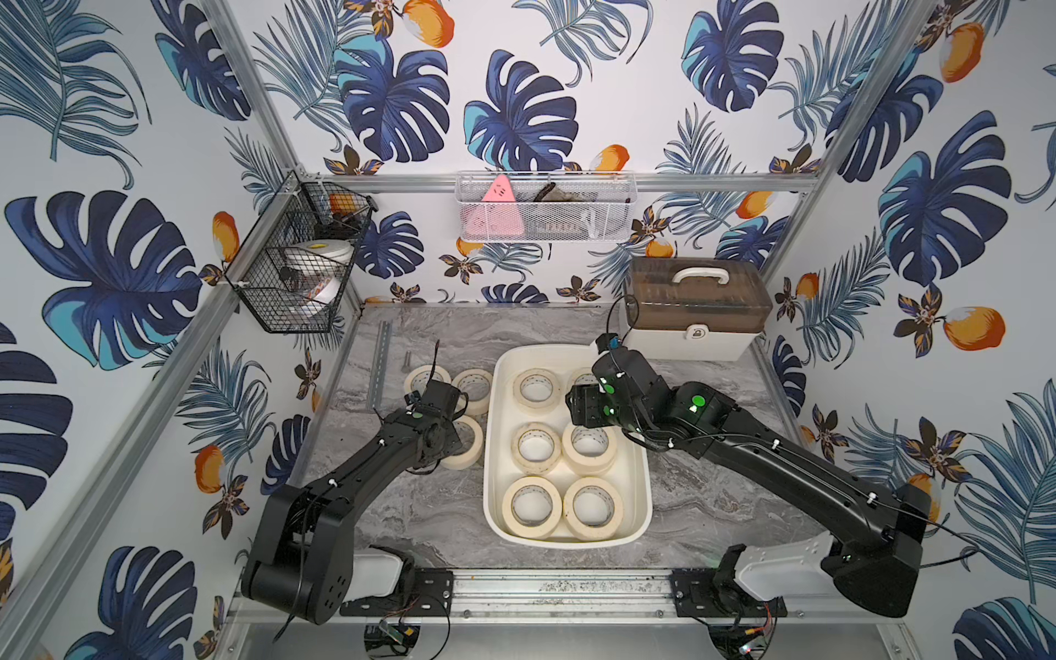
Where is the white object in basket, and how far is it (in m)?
(311, 267), 0.822 m
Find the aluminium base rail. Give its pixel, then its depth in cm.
(511, 594), 76.8 cm
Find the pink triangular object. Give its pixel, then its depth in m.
(498, 215), 0.886 m
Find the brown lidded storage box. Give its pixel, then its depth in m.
(699, 309), 0.970 m
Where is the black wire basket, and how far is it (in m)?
(293, 267), 0.824 m
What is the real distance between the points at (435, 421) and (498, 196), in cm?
52.1
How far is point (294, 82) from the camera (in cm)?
80.3
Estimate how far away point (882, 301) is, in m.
0.789
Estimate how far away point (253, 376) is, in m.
0.824
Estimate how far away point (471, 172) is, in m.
0.938
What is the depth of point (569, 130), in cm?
87.1
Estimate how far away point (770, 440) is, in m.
0.458
